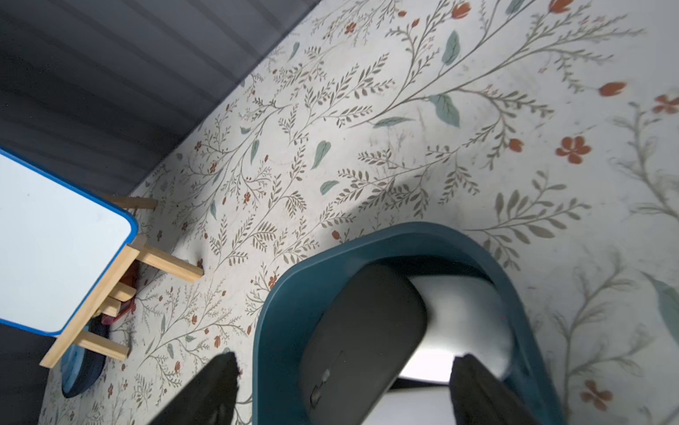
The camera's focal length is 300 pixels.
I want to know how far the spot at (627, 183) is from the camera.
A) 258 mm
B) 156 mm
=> B)
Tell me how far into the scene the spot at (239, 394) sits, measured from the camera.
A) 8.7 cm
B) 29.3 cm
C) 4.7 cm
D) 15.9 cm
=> B)
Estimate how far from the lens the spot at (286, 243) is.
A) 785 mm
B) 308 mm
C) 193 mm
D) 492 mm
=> B)
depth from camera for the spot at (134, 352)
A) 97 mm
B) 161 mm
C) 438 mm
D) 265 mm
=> C)
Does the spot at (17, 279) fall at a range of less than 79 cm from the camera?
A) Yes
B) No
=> A)
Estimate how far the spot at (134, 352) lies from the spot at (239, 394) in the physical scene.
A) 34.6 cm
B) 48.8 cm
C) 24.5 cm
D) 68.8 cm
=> C)
